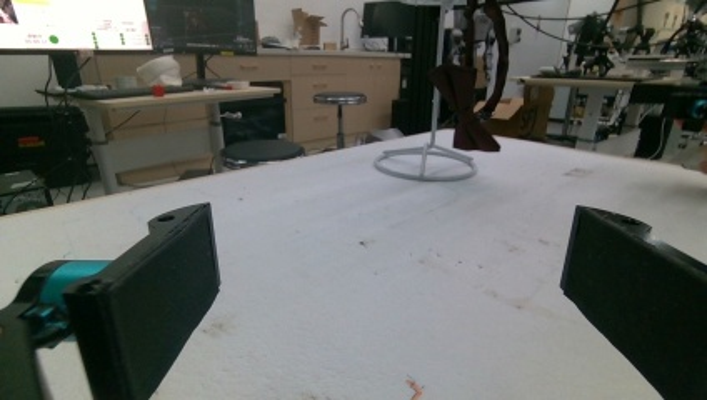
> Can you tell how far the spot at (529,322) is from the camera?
7.8 inches or so.
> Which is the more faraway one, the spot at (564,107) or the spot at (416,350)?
The spot at (564,107) is more distant.
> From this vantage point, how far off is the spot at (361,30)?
Looks like 141.8 inches.
